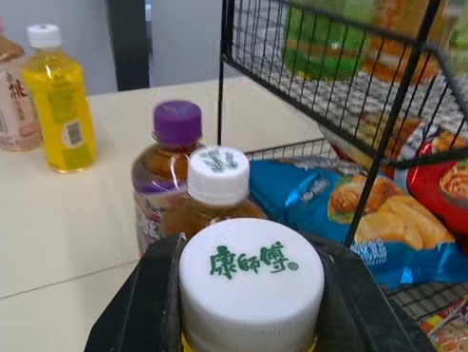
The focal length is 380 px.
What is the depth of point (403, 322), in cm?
6.1
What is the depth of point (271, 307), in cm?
7.0
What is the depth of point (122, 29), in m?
0.689
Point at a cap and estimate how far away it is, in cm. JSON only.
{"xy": [251, 274], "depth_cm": 7.6}
